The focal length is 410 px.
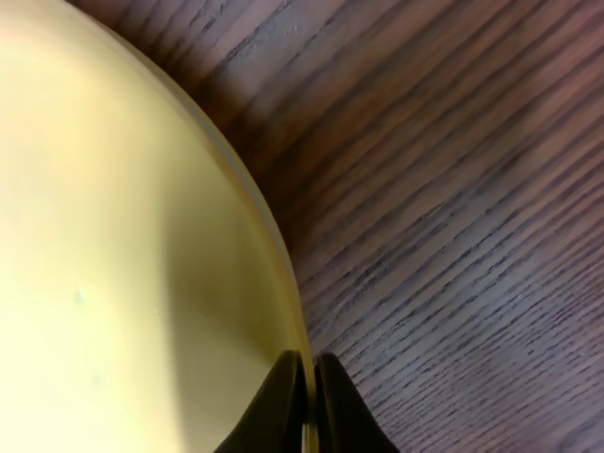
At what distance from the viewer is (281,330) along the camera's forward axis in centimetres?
10.4

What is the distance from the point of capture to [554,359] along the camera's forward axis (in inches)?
4.97

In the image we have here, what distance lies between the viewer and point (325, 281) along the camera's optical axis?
12.1 centimetres

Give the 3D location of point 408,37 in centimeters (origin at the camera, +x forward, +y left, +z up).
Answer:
(9.9, -2.6, 4.6)

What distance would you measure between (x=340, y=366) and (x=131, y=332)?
0.211 feet

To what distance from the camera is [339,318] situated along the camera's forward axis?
4.93 inches

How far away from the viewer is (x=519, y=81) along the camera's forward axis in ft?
0.33

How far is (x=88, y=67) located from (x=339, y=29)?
0.06 metres

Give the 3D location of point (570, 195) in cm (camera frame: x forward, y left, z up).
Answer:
(10.9, -7.3, 0.8)

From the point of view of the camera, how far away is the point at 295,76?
103 mm

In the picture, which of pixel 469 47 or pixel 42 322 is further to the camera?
pixel 42 322

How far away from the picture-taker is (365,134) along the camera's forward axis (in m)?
0.11

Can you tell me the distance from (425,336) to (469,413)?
0.03 meters

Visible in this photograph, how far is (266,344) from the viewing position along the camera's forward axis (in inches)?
4.16

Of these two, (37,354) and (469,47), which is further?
(37,354)

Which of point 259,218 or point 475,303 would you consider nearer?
point 259,218

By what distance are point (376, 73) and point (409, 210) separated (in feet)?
0.12
